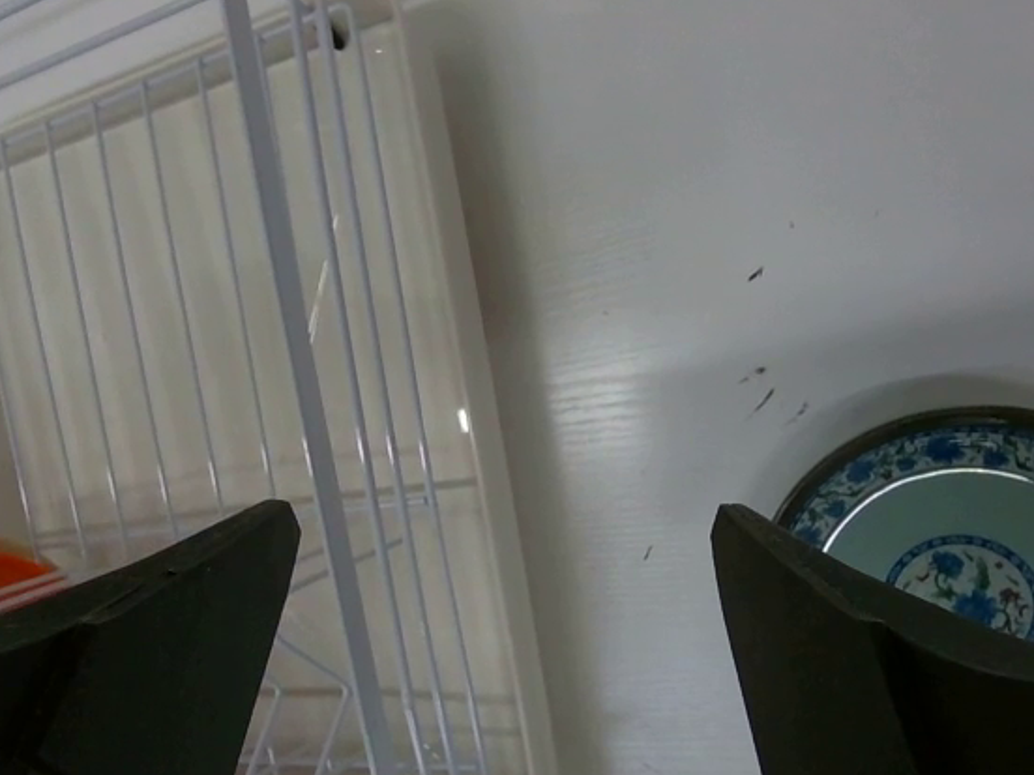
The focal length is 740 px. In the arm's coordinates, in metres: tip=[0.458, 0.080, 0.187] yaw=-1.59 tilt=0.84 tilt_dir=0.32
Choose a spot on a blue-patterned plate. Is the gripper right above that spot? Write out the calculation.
Blue-patterned plate: at (976, 511)
Going straight down, the gripper lands at: (659, 440)
Gap right in the picture ≈ 0.117 m
Gap up in the picture ≈ -0.022 m
Picture right, in the arm's axes = (cos(yaw), sin(yaw)) = (cos(-1.59), sin(-1.59)) = (-0.019, -1.000)
Picture up, in the arm's axes = (-sin(yaw), cos(yaw)) = (1.000, -0.019)
Move = gap right * picture right + gap up * picture up = 0.117 * (-0.019, -1.000) + (-0.022) * (1.000, -0.019) = (-0.024, -0.117) m
Target = tip + move = (0.458, 0.080) + (-0.024, -0.117) = (0.434, -0.037) m
Length of the move = sqrt((-0.024)^2 + (-0.117)^2) = 0.119 m
Lined up (within 0.02 m)? 0.119 >= 0.02, so no
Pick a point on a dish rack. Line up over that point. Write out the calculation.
Dish rack: at (199, 309)
Going straight down, the gripper lands at: (659, 440)
Gap right in the picture ≈ -0.215 m
Gap up in the picture ≈ 0.057 m
Picture right, in the arm's axes = (cos(yaw), sin(yaw)) = (cos(-1.59), sin(-1.59)) = (-0.019, -1.000)
Picture up, in the arm's axes = (-sin(yaw), cos(yaw)) = (1.000, -0.019)
Move = gap right * picture right + gap up * picture up = -0.215 * (-0.019, -1.000) + 0.057 * (1.000, -0.019) = (0.061, 0.214) m
Target = tip + move = (0.458, 0.080) + (0.061, 0.214) = (0.519, 0.294) m
Length of the move = sqrt(0.061^2 + 0.214^2) = 0.223 m
Lined up before moving (within 0.02 m)? 0.223 >= 0.02, so no
